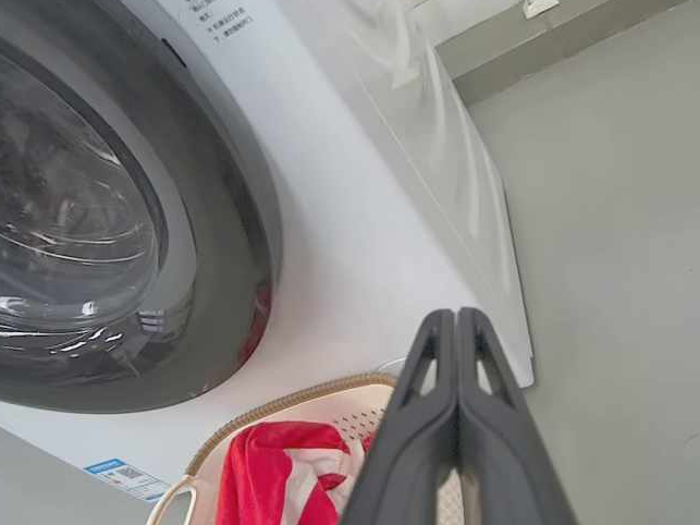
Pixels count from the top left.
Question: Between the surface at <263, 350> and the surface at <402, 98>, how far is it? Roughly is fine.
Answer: Approx. 28 cm

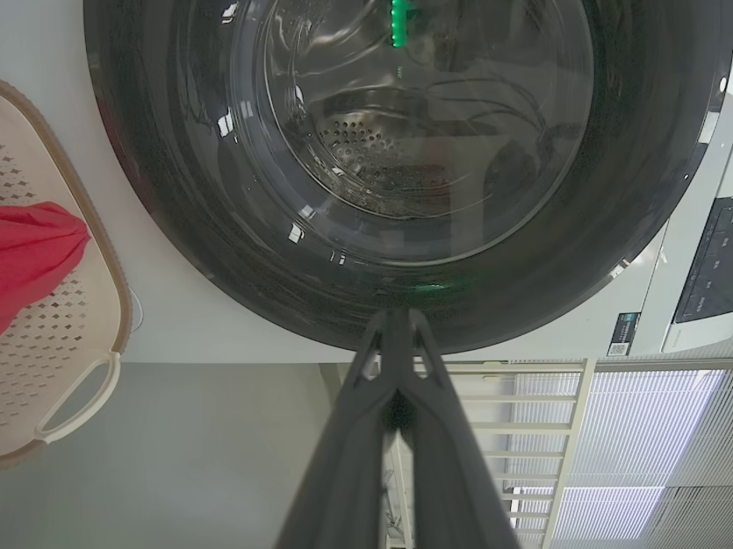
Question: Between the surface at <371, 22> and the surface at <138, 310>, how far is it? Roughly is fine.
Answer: Approx. 41 cm

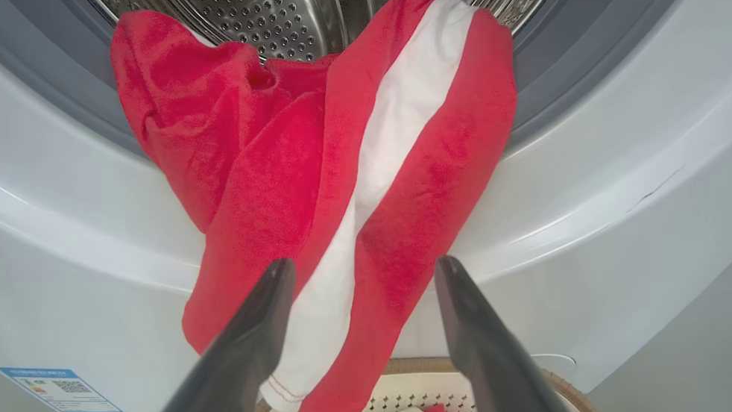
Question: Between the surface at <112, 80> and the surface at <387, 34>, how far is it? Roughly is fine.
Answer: Approx. 14 cm

